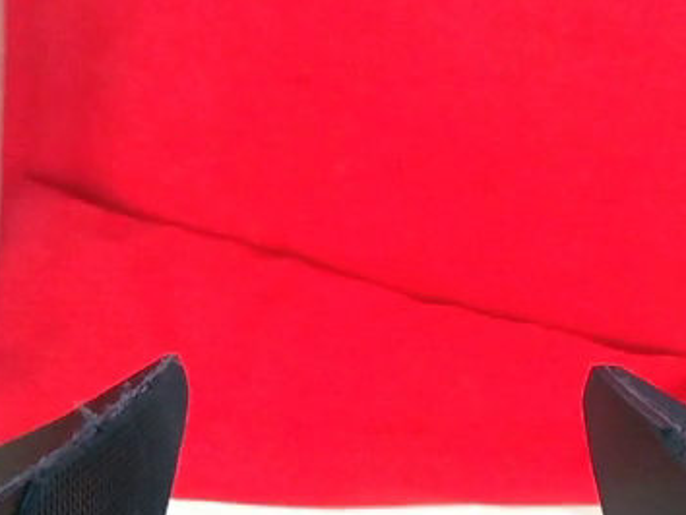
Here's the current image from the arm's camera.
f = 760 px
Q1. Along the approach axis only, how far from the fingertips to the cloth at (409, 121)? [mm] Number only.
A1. 200

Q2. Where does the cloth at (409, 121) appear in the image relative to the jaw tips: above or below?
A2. above

